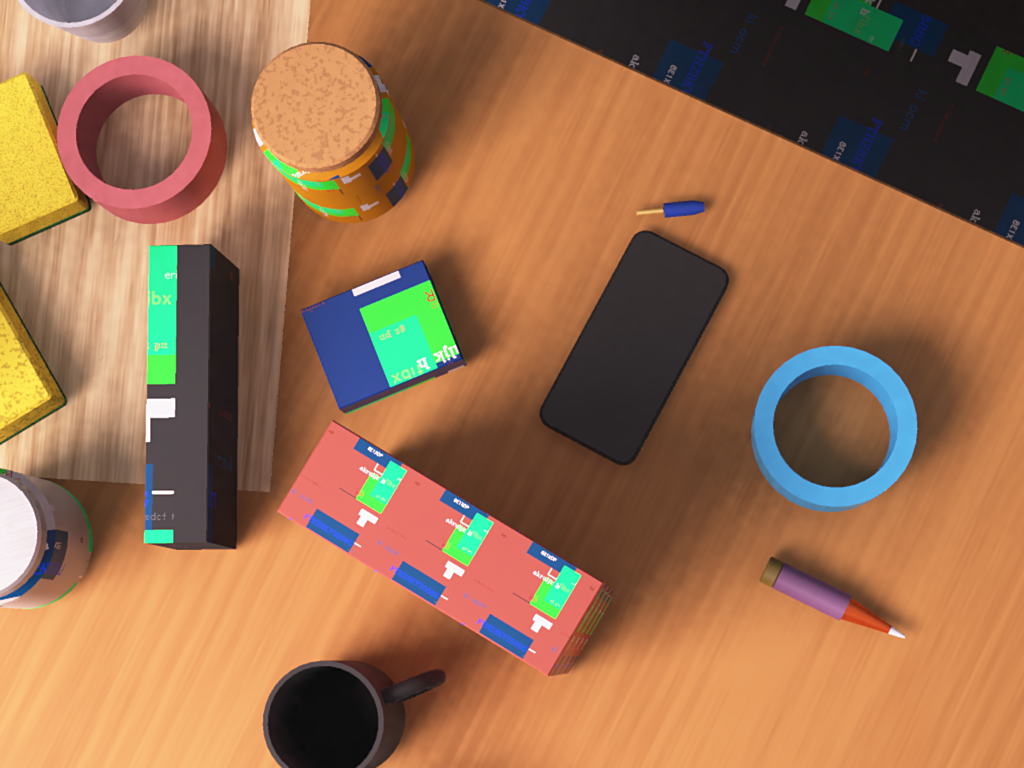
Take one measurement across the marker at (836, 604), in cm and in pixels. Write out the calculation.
Real span ~ 9.6 cm
Edges: (765, 569), (904, 637)
Span in pixels = sqrt((904 - 765)**2 + (637 - 569)**2) = 155 px
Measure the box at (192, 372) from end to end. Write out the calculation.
Real span ~ 18.7 cm
Edges: (190, 549), (194, 244)
Span in pixels = sqrt((194 - 190)**2 + (549 - 244)**2) = 305 px
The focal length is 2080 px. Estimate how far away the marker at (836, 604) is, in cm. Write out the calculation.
Depth = focal length * real span / span in pixels = 2080 * 9.6 / 155 = 128.8 cm
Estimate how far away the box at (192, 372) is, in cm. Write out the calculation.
Depth = focal length * real span / span in pixels = 2080 * 18.7 / 305 = 127.5 cm
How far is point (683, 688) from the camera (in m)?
1.308
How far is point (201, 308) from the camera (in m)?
1.276
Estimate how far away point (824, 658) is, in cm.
130.4
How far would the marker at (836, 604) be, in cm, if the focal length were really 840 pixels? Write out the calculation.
Depth = focal length * real span / span in pixels = 840 * 9.6 / 155 = 52.0 cm
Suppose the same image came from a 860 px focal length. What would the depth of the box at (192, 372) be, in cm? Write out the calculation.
Depth = focal length * real span / span in pixels = 860 * 18.7 / 305 = 52.7 cm
